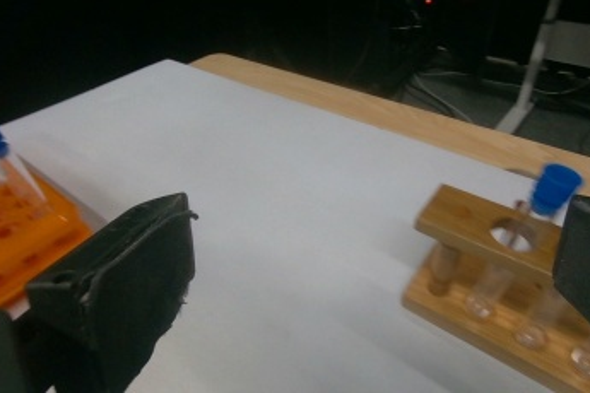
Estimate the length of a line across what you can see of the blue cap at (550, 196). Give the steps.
Actual size ≈ 2.2 cm
Edge pixels: (541, 214), (567, 168)
Size in pixels = √((567 − 541)² + (214 − 168)²) = 53 px
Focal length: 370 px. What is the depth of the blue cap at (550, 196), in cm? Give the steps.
Depth = focal length × actual size ÷ size in pixels = 370 × 2.2 ÷ 53 = 15.4 cm
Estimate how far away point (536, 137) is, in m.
1.508
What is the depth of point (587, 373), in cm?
19.9
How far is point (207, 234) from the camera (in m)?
0.307
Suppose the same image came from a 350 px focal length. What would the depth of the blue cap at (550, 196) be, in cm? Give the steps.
Depth = focal length × actual size ÷ size in pixels = 350 × 2.2 ÷ 53 = 14.5 cm
